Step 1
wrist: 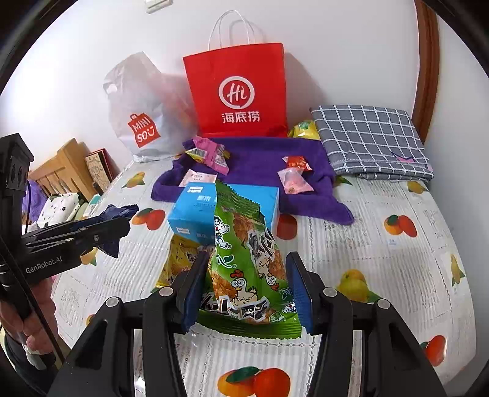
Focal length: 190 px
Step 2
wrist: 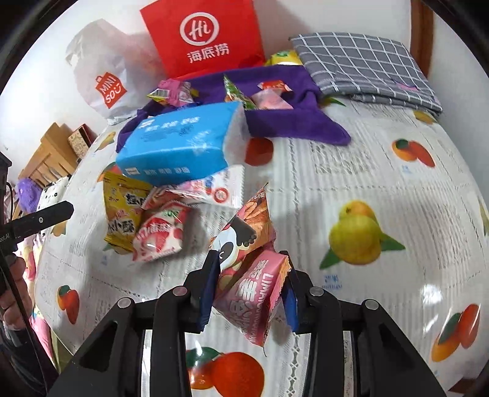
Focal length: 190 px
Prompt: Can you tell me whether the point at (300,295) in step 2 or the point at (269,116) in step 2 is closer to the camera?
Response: the point at (300,295) in step 2

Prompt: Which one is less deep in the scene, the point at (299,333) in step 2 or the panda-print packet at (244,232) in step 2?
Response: the point at (299,333) in step 2

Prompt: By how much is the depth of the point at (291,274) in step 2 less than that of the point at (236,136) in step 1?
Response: 37.0 cm

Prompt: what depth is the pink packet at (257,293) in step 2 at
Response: approximately 8.6 cm

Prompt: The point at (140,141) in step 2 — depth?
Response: approximately 18.8 cm

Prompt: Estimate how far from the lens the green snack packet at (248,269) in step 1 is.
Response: approximately 8.2 cm

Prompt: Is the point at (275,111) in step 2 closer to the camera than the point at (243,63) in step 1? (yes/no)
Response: yes

